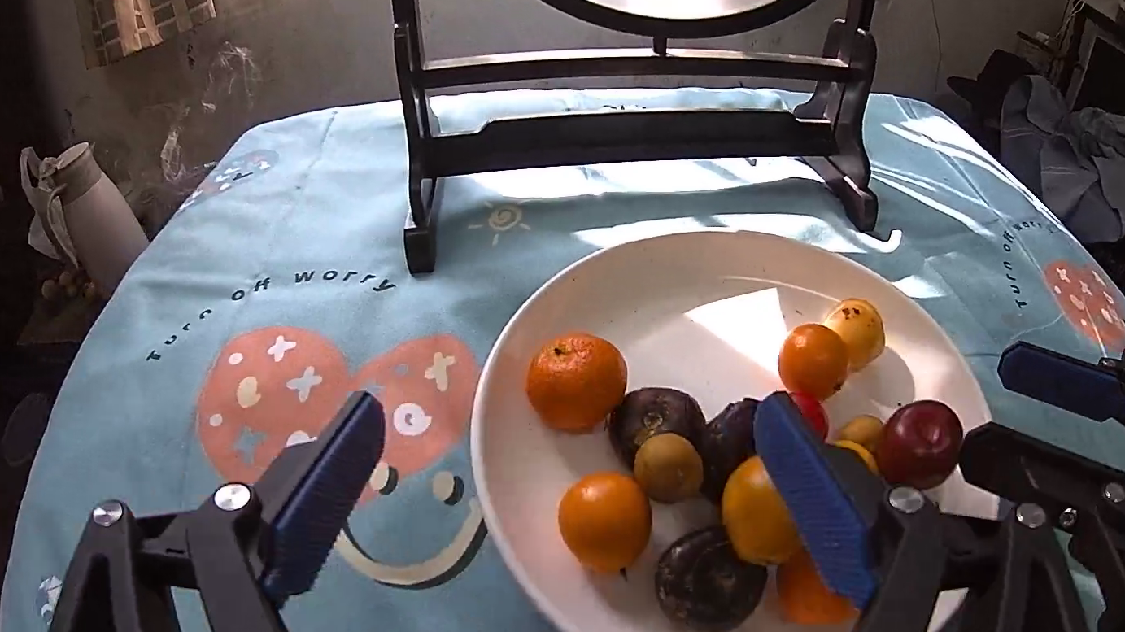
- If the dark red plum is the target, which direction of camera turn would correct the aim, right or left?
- right
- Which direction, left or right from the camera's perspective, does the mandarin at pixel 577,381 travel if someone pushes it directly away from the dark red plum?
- left
